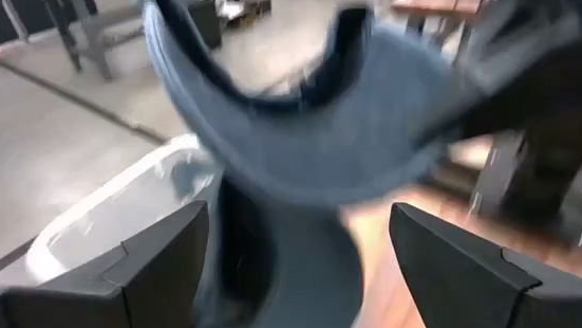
measured depth of the spot at (112, 66): 3.2 metres
3D distance between the spot at (452, 180) and the spot at (62, 17): 3.6 metres
Distance (the spot at (155, 253), the spot at (62, 73)): 4.1 metres
depth at the spot at (72, 176): 2.0 metres
the spot at (452, 180) camera depth: 0.5 metres
the spot at (62, 17) depth: 3.0 metres
